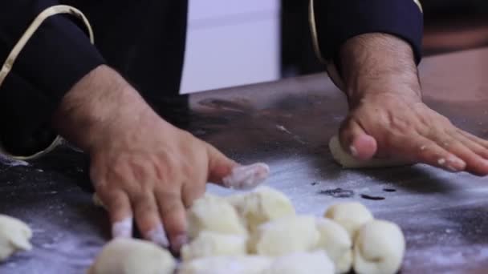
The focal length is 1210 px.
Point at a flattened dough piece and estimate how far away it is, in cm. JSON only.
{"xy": [358, 163], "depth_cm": 127.1}
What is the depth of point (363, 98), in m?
1.335
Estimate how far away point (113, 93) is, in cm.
122.3
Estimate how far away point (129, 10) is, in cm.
156.1
